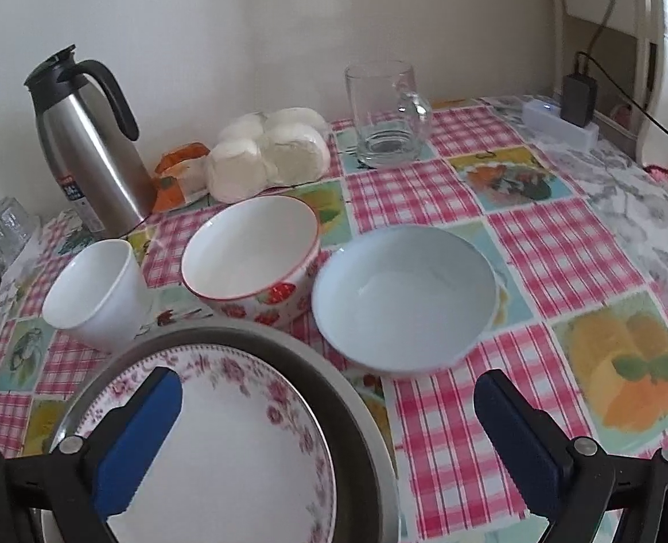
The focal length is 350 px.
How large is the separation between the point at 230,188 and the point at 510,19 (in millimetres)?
555

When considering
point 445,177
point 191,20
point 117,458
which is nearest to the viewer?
point 117,458

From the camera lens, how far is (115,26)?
15.13 inches

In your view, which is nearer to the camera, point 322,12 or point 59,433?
point 59,433

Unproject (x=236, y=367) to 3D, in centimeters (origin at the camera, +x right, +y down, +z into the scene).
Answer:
(-5.7, 5.7, 19.8)

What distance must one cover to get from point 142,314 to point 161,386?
9.81 inches

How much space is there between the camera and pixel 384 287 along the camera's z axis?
9.73 inches

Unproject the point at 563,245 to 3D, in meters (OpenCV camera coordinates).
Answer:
(0.209, -0.022, 0.272)

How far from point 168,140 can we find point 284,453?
1.865 ft

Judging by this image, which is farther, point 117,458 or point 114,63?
point 114,63

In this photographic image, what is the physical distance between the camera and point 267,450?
17.5cm

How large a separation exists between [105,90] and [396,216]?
1.192 ft

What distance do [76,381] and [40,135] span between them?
0.325 metres

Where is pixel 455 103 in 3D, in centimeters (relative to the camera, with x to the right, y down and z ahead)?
(20.0, -27.2, 50.5)

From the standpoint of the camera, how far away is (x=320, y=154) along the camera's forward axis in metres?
0.384

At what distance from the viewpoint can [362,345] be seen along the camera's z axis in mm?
217

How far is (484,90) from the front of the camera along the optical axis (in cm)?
54.0

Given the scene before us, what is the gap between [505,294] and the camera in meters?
0.254

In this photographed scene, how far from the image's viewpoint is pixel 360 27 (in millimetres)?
460

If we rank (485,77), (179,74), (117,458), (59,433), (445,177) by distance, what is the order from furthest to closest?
(485,77), (179,74), (445,177), (59,433), (117,458)

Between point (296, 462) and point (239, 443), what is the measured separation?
0.043 meters

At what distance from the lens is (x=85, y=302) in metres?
0.314

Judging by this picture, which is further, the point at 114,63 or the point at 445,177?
the point at 114,63
